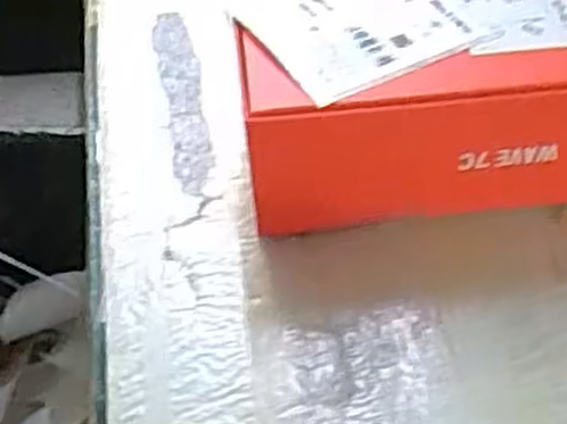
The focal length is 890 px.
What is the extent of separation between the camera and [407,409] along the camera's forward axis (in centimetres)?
27.1

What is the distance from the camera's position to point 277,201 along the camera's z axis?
311 mm

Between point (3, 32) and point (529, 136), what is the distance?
1358 mm

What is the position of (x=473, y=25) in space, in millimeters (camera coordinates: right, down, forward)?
(68, -67, 314)

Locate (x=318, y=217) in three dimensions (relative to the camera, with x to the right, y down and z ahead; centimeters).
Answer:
(1.3, 0.2, 31.8)

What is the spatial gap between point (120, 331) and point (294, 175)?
78 mm

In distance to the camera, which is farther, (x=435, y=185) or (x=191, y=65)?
(x=191, y=65)

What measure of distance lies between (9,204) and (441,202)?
1.292 feet

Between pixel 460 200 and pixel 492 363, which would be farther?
pixel 460 200

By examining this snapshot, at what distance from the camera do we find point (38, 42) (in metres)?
1.534

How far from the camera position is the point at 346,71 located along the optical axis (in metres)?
0.300

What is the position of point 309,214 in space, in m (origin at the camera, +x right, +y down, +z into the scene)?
(0.009, 0.001, 0.317)

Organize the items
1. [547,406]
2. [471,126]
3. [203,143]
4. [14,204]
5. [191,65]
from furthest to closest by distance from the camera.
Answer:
[14,204]
[191,65]
[203,143]
[471,126]
[547,406]

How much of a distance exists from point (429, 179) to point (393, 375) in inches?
2.85

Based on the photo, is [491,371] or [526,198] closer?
[491,371]

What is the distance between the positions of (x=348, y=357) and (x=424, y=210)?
6.6 cm

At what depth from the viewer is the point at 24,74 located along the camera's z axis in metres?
1.595

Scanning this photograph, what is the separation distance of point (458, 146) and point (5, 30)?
134.1 cm

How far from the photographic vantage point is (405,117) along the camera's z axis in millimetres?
292

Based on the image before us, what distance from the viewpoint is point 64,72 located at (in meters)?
1.590

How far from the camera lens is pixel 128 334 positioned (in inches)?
11.84

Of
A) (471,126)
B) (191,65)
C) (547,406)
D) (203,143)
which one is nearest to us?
(547,406)

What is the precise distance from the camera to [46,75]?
159.9 centimetres
